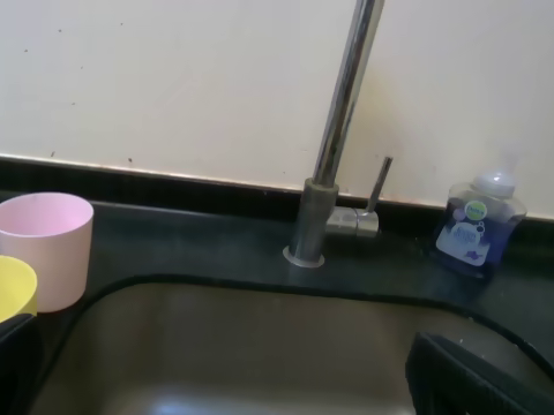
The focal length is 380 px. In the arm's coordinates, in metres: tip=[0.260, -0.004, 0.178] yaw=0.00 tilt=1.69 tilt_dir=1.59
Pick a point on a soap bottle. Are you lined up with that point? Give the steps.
Soap bottle: pixel (479, 223)
Where the gripper would land if lowered vertically: below the image
Gap right in the image ≈ 0.251 m
Gap up in the image ≈ 0.282 m
Image right, in the arm's axes = (cos(yaw), sin(yaw)) = (cos(0.00), sin(0.00)) = (1.000, 0.000)
Image up, in the arm's axes = (-sin(yaw), cos(yaw)) = (0.000, 1.000)
Move = gap right * image right + gap up * image up = 0.251 * (1.000, 0.000) + 0.282 * (0.000, 1.000) = (0.251, 0.282) m
Goal = tip + move = (0.260, -0.004) + (0.251, 0.282) = (0.511, 0.278) m
Distance to move = sqrt(0.251^2 + 0.282^2) = 0.378 m
Lined up (within 0.02 m)? 0.378 >= 0.02, so no
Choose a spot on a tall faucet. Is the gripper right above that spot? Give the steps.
Tall faucet: pixel (336, 138)
Where the gripper would land if lowered vertically: below the image
Gap right in the image ≈ 0.083 m
Gap up in the image ≈ 0.268 m
Image right, in the arm's axes = (cos(yaw), sin(yaw)) = (cos(0.00), sin(0.00)) = (1.000, 0.000)
Image up, in the arm's axes = (-sin(yaw), cos(yaw)) = (0.000, 1.000)
Move = gap right * image right + gap up * image up = 0.083 * (1.000, 0.000) + 0.268 * (0.000, 1.000) = (0.083, 0.268) m
Goal = tip + move = (0.260, -0.004) + (0.083, 0.268) = (0.343, 0.264) m
Distance to move = sqrt(0.083^2 + 0.268^2) = 0.281 m
Lined up (within 0.02 m)? 0.281 >= 0.02, so no
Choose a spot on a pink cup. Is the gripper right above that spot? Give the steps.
Pink cup: pixel (43, 250)
Where the gripper would land if lowered vertically: below the image
Gap right in the image ≈ -0.134 m
Gap up in the image ≈ 0.139 m
Image right, in the arm's axes = (cos(yaw), sin(yaw)) = (cos(0.00), sin(0.00)) = (1.000, 0.000)
Image up, in the arm's axes = (-sin(yaw), cos(yaw)) = (0.000, 1.000)
Move = gap right * image right + gap up * image up = -0.134 * (1.000, 0.000) + 0.139 * (0.000, 1.000) = (-0.134, 0.139) m
Goal = tip + move = (0.260, -0.004) + (-0.134, 0.139) = (0.126, 0.135) m
Distance to move = sqrt((-0.134)^2 + 0.139^2) = 0.193 m
Lined up (within 0.02 m)? 0.193 >= 0.02, so no
